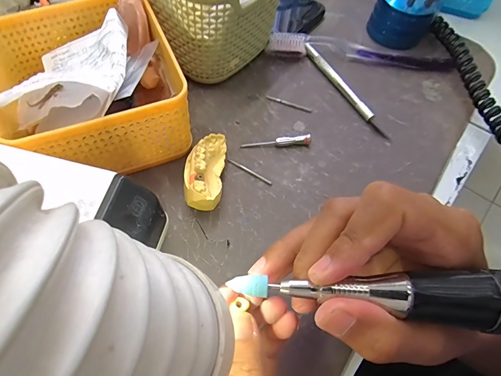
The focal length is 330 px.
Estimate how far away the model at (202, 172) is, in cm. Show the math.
Opposite edges: (211, 133), (200, 211)
Actual span ≈ 6.1 cm
Span in pixels = √((211 − 200)² + (211 − 133)²) = 79 px
Distance from the camera = focal length × actual span ÷ span in pixels = 330 × 6.1 ÷ 79 = 25.5 cm
